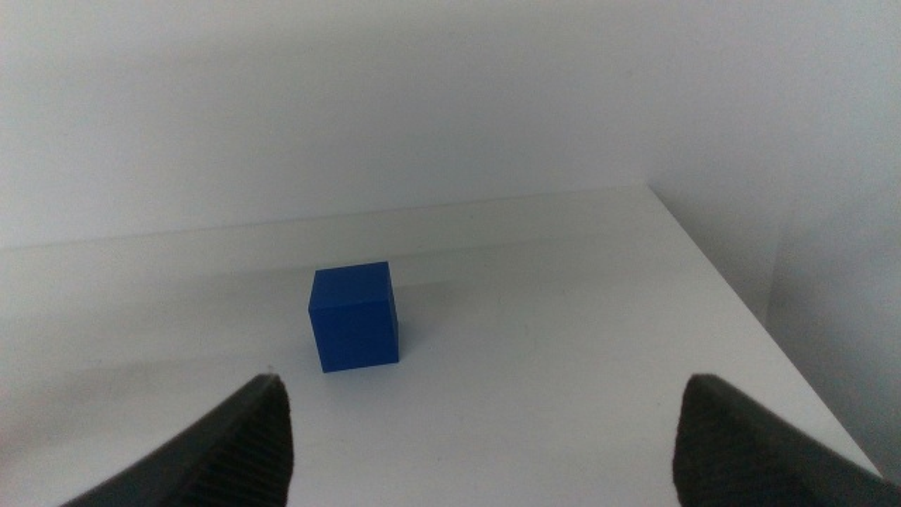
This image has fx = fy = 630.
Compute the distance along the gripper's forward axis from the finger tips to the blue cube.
Something like 0.257 meters.

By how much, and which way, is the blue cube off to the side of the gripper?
Approximately 0.066 meters left.

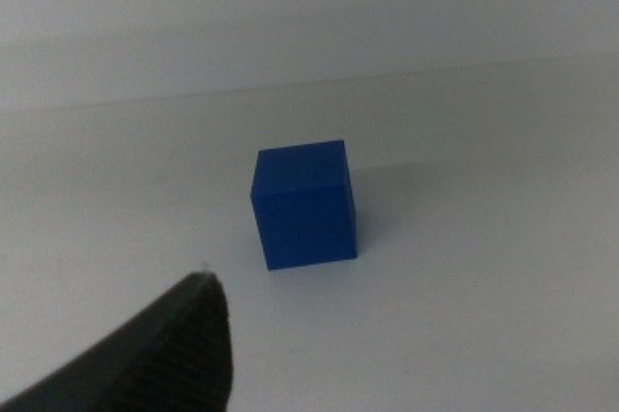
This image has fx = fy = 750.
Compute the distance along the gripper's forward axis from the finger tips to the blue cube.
Something like 0.257 meters.

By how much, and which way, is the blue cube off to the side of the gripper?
Approximately 0.066 meters left.

